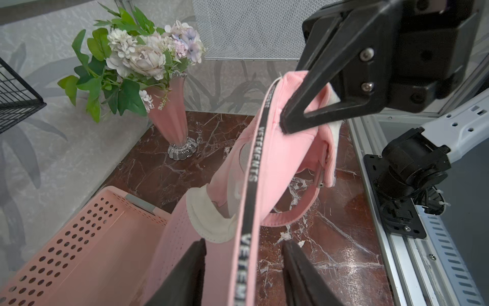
| measured fingertip distance to the pink basket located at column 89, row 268 | 44 centimetres |
